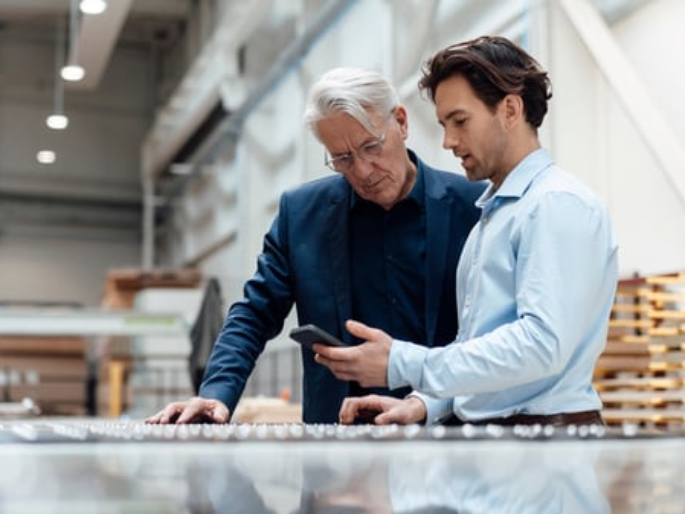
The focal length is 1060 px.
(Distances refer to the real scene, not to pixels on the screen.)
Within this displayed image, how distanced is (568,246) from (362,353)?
34 cm

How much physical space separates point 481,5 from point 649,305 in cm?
313

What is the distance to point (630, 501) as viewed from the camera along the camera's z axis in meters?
0.53

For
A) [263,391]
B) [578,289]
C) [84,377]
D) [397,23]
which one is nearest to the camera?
[578,289]

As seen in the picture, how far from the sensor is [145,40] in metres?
17.2

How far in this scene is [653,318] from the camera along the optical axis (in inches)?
185

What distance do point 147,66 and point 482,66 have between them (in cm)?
1650

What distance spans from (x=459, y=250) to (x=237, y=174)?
1099 cm

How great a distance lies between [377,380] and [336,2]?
8.20 meters

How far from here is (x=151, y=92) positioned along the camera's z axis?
17.4 meters

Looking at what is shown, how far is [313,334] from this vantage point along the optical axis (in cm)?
160

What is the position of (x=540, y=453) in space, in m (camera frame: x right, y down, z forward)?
(0.15, 0.14, 0.78)

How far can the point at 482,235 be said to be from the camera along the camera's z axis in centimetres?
164

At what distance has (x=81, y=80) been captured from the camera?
38.6 ft

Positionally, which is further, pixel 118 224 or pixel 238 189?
pixel 118 224

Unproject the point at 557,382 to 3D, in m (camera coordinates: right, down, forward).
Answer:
(0.31, 0.18, 1.53)

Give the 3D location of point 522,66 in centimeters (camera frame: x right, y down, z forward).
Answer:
(28, -29, 165)

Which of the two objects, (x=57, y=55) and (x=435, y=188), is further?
(x=57, y=55)

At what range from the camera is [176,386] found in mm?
13509

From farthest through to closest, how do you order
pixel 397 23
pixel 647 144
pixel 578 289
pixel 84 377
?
1. pixel 84 377
2. pixel 397 23
3. pixel 647 144
4. pixel 578 289

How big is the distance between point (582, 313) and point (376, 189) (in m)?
0.66

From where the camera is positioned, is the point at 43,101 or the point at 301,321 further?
the point at 43,101

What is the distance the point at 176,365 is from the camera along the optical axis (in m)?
13.6
